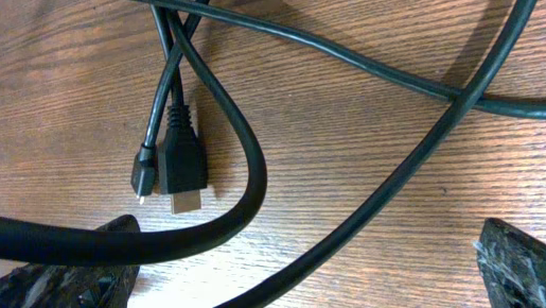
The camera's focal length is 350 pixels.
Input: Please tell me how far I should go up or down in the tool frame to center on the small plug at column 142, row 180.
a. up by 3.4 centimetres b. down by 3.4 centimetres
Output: b
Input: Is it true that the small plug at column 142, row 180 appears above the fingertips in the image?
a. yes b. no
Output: a
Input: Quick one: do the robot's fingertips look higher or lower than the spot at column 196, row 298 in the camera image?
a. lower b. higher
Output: b
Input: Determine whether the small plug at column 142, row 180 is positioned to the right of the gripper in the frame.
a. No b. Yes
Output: a
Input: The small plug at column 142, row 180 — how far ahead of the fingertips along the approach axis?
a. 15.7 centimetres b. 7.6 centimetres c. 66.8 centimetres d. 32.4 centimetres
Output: b
